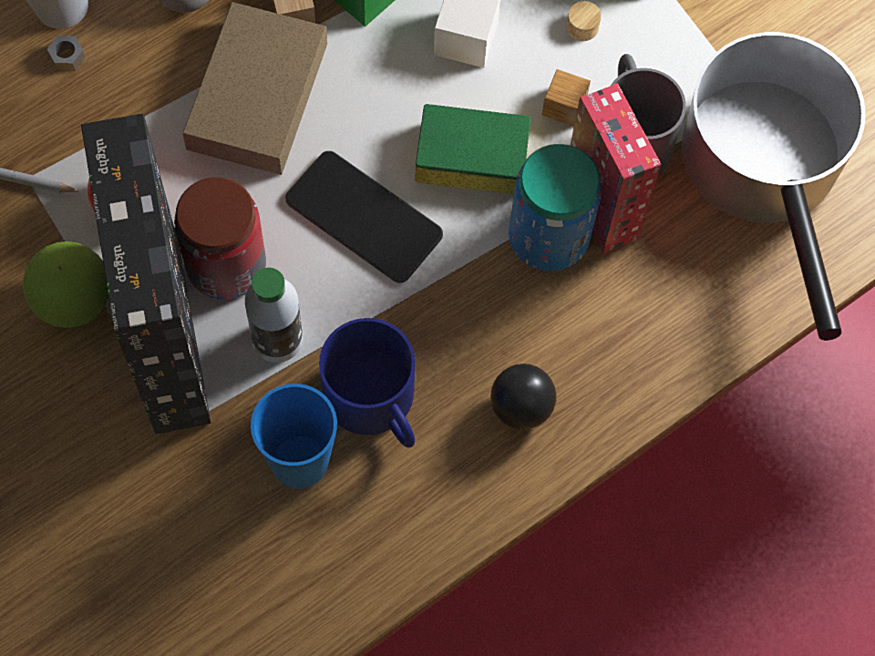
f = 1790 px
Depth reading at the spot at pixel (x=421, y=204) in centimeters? 182 centimeters
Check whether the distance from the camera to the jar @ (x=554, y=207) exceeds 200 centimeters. no
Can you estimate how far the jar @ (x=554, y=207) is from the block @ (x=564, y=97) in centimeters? 19 centimeters
